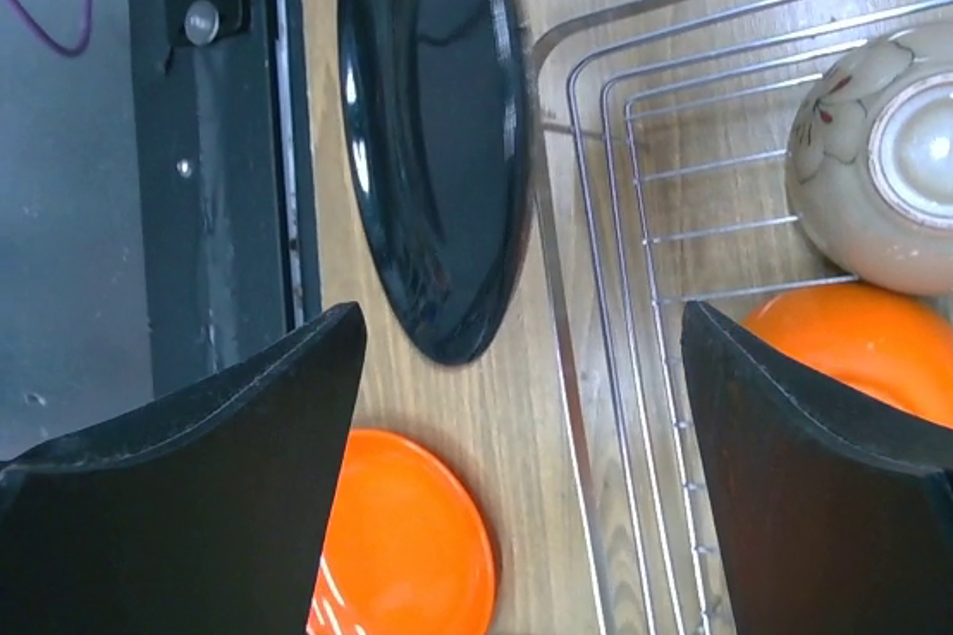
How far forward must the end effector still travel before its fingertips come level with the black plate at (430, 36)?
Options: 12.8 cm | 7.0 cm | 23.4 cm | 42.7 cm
7.0 cm
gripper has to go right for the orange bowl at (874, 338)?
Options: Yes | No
Yes
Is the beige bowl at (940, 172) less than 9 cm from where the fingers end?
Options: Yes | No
No
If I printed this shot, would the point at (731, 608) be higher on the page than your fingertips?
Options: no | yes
no
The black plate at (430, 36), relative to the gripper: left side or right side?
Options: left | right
left
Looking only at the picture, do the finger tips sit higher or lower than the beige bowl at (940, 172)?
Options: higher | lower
lower
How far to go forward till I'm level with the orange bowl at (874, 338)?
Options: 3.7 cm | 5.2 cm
5.2 cm
